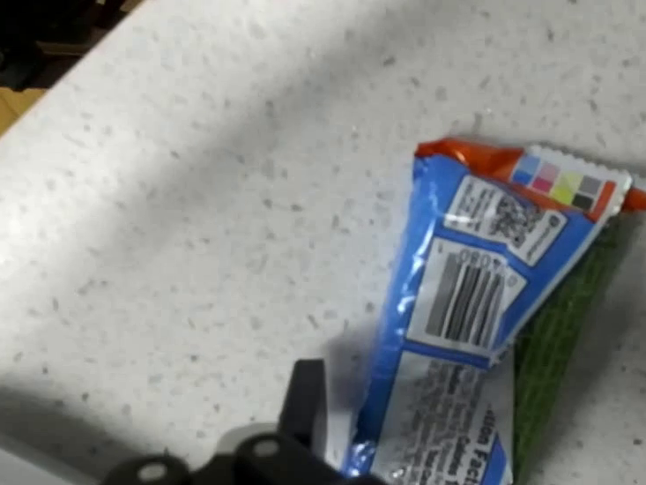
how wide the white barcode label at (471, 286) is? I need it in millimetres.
Just about 19 mm.
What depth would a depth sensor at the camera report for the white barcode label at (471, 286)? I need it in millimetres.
Looks like 137 mm.
